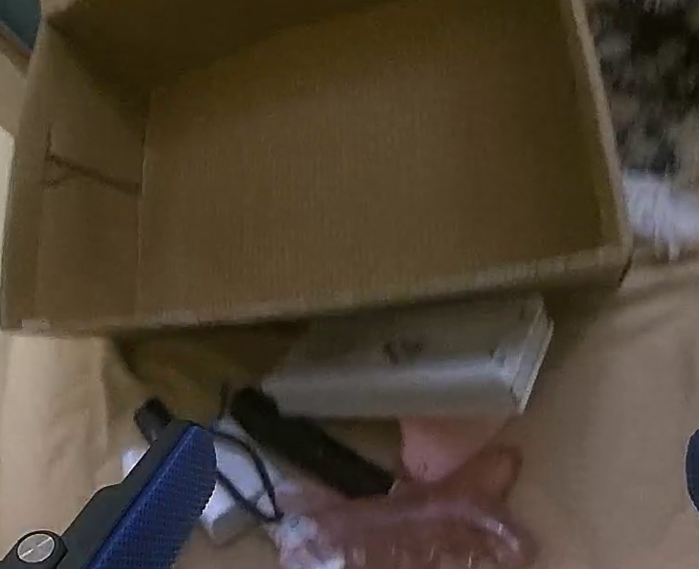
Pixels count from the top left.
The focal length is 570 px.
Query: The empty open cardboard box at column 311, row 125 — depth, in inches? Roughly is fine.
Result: Looks like 12 in.
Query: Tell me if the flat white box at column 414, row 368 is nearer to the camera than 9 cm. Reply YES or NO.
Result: NO
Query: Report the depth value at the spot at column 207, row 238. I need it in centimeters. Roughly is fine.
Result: That's 33 cm.
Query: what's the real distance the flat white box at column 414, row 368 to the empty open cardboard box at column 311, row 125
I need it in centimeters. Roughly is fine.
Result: Roughly 16 cm.
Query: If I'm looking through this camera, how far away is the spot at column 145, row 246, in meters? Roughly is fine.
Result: Depth: 0.35 m.
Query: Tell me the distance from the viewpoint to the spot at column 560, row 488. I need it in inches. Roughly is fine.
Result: 8 in.
